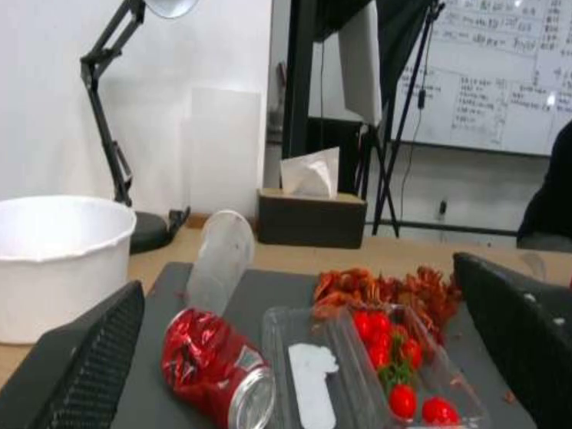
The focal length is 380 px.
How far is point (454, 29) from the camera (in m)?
2.434
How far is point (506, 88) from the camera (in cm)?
250.9
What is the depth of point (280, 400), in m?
0.390
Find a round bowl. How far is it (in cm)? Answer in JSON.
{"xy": [34, 261], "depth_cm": 40.4}
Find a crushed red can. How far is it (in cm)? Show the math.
Location: (216, 371)
Edges: (167, 332), (272, 413)
Apparent size = sqrt((272 - 167)**2 + (413 - 332)**2) = 133 px
Real size ~ 13.4 cm
Depth = focal length * real size / apparent size = 380 * 13.4 / 133 = 38.3 cm
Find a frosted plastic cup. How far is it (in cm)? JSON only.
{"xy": [228, 242], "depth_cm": 56.2}
